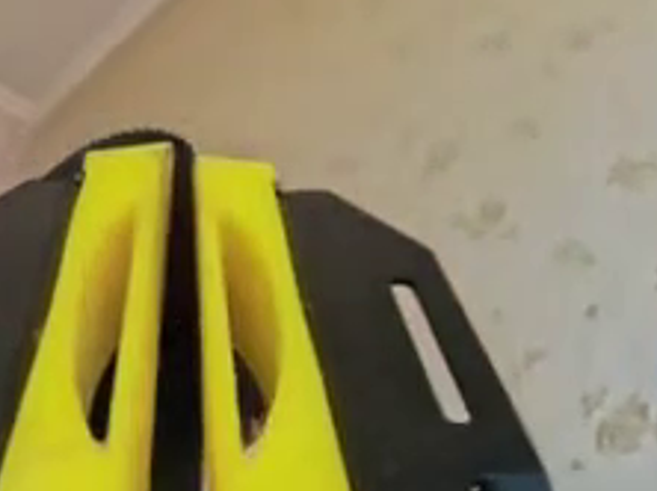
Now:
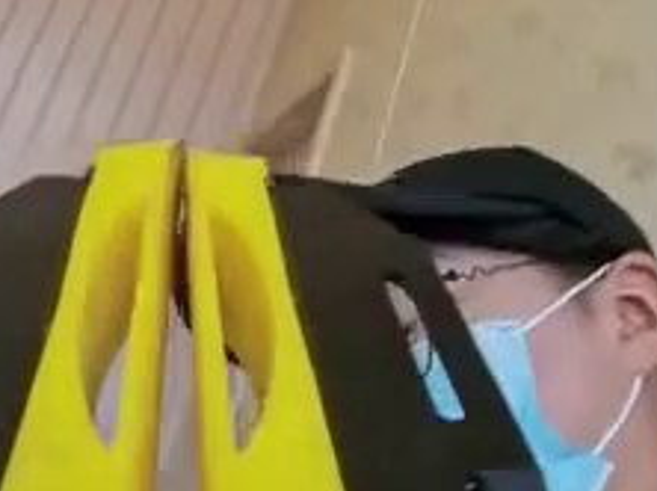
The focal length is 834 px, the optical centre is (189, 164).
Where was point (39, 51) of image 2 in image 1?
out of view
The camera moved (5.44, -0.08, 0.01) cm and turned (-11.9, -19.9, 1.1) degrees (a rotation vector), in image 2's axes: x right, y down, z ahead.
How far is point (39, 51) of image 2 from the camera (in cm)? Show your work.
Match in image 1: out of view, so can't triangulate
Estimated depth ≈ 305.7 cm
